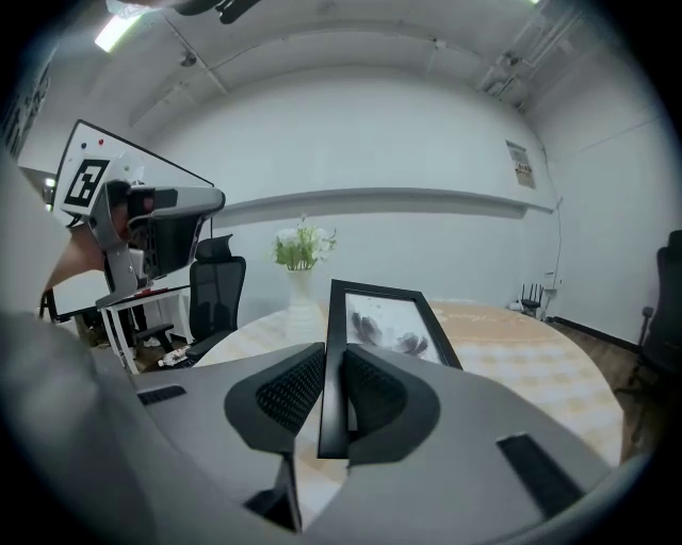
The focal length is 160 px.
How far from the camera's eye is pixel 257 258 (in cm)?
136.6

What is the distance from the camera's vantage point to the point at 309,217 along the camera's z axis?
131.4 cm

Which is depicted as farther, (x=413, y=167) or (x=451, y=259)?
(x=451, y=259)

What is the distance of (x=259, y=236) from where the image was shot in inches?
53.22

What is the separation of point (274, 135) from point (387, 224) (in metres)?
1.26

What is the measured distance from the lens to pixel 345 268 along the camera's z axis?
132.1 centimetres

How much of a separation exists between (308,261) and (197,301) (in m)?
1.03

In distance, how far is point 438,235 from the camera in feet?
4.12

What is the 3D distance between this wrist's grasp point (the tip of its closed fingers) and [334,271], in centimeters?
122.2

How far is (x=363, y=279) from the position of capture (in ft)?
4.31

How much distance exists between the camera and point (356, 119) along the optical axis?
1079 millimetres

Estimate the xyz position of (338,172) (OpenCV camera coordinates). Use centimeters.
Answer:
(-0.7, -72.8, 112.6)

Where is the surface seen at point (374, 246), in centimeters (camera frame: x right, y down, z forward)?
(28.9, -17.8, 129.6)

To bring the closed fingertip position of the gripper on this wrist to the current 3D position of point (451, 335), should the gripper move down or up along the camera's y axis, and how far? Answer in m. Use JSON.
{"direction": "down", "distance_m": 0.129}

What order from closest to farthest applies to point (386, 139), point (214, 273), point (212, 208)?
point (212, 208) → point (214, 273) → point (386, 139)

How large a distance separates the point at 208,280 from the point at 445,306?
1.31 meters

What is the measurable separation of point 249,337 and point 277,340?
95 millimetres

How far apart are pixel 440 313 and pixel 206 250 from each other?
1.31 metres

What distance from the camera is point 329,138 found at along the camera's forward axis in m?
1.10

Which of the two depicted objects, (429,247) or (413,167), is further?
(429,247)

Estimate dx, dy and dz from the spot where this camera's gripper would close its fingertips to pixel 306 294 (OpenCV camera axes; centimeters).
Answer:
(-6.8, 0.7, 25.3)

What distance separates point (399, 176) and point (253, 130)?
139.6cm

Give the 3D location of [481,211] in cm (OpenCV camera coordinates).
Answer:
(136.8, -54.9, 121.0)

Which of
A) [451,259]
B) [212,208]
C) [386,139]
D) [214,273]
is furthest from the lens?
[451,259]

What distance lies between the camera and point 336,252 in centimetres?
131.9

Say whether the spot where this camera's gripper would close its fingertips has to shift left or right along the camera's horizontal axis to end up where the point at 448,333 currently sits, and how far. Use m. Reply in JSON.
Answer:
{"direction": "right", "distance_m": 0.306}

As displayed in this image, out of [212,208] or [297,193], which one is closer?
[212,208]
